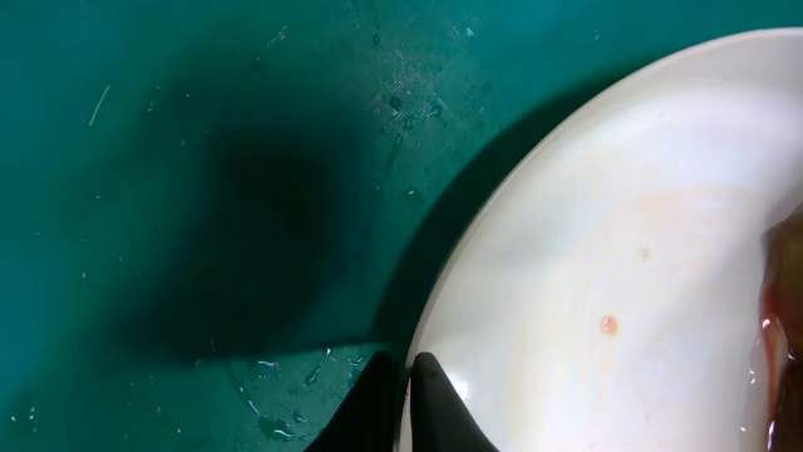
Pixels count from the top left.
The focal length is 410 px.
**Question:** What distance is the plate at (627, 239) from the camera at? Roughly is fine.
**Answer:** 115 mm

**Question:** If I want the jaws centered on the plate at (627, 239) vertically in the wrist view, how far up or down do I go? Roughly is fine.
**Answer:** Up: 19 mm

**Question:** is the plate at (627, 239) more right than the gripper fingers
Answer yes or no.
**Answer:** Yes

